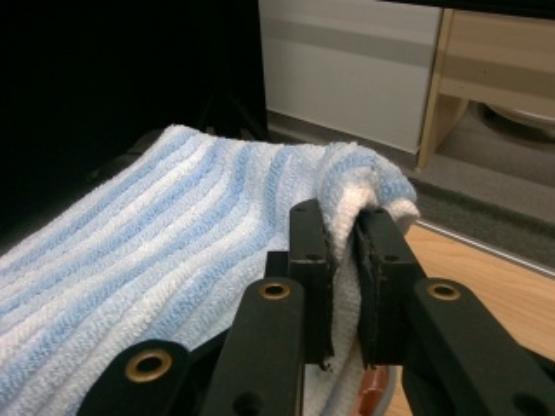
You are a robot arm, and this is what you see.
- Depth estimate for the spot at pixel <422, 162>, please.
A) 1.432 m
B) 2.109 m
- A
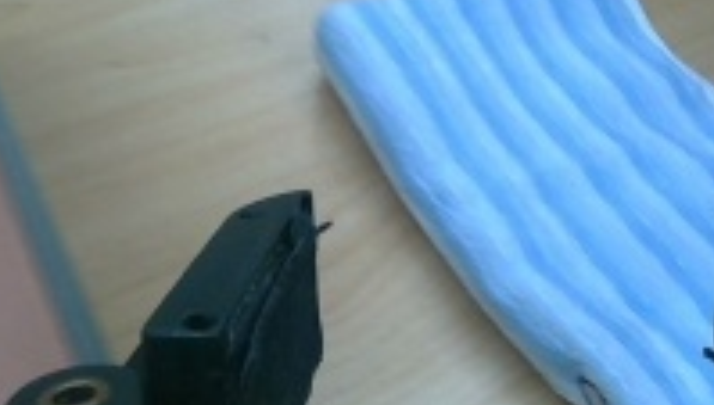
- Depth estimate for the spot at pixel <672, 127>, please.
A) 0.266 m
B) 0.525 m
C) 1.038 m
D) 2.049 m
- A
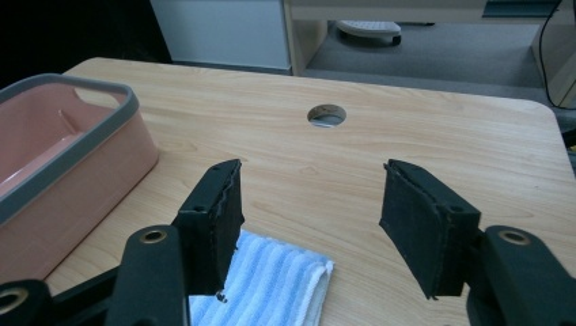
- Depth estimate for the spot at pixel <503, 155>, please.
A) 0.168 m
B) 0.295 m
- B
